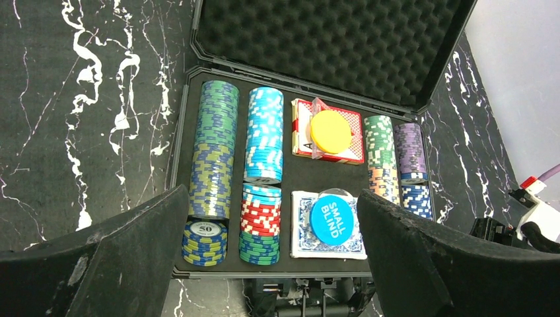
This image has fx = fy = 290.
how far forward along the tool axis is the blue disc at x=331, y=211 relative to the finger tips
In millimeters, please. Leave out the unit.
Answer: 63
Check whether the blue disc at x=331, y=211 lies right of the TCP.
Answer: Yes
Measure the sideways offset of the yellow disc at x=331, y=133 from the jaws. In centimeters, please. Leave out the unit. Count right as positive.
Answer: 6.4
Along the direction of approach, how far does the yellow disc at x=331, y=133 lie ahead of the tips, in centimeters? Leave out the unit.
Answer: 13.9
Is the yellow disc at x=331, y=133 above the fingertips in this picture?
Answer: Yes
